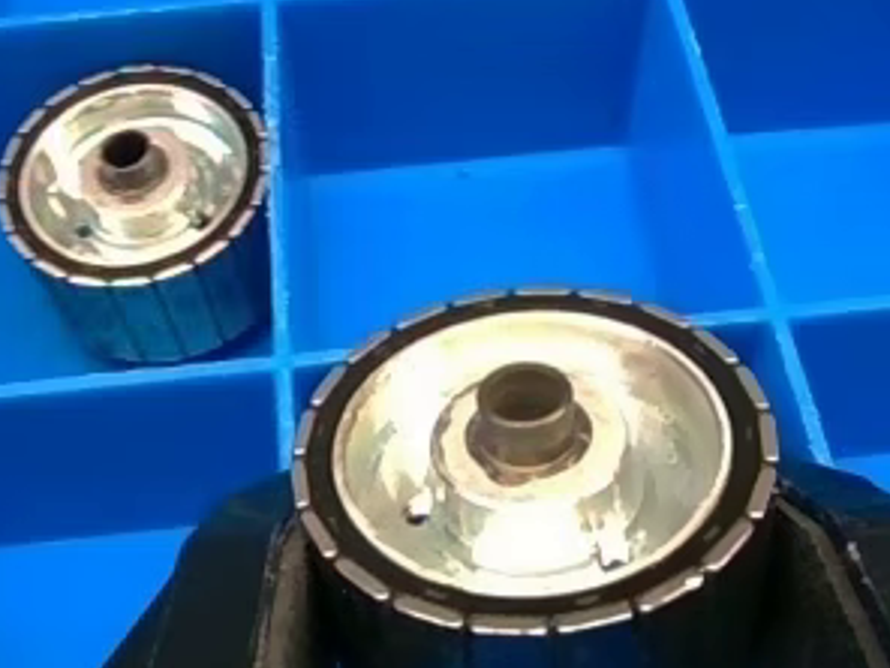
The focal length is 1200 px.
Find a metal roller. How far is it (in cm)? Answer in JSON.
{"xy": [539, 467], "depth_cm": 9.4}
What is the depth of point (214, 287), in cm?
15.1
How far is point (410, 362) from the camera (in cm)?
10.5
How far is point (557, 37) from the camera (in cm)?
16.5
